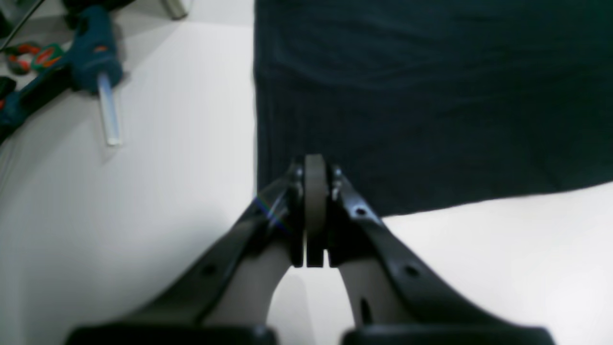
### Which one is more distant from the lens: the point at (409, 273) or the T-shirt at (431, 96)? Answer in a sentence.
The T-shirt at (431, 96) is deeper.

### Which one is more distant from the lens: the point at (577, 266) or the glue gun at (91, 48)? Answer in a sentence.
The glue gun at (91, 48) is deeper.

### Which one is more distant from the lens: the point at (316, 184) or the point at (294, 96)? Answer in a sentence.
The point at (294, 96) is deeper.

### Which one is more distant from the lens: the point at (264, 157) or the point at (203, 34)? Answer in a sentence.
The point at (203, 34) is deeper.

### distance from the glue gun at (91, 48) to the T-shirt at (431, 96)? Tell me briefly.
~35.4 cm

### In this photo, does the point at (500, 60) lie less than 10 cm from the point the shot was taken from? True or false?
false

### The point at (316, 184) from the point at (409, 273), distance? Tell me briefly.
Somewhere around 4.9 cm.

